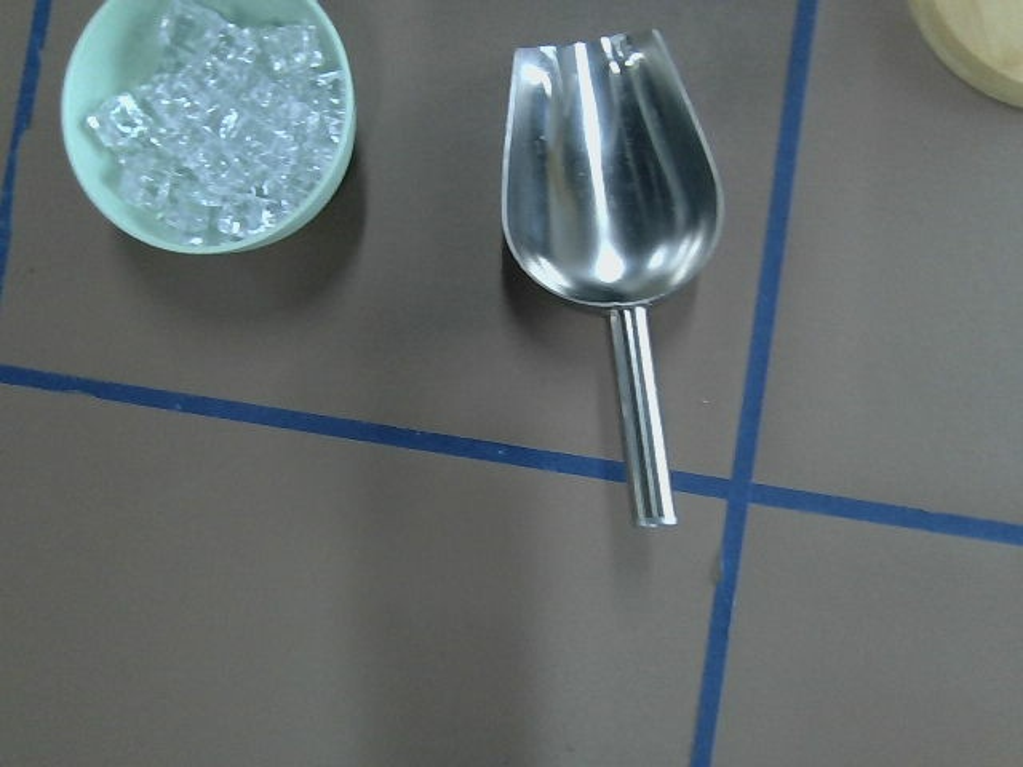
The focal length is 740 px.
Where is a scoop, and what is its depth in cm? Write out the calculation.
Pixel: (613, 192)
Edges: (586, 42), (660, 527)
Span in pixels = sqrt((660 - 586)^2 + (527 - 42)^2) = 491 px
True span: about 23.3 cm
Depth = focal length * true span / span in pixels = 740 * 23.3 / 491 = 35.1 cm
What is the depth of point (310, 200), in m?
0.325
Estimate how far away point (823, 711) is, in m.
0.356
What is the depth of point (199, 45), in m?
0.354
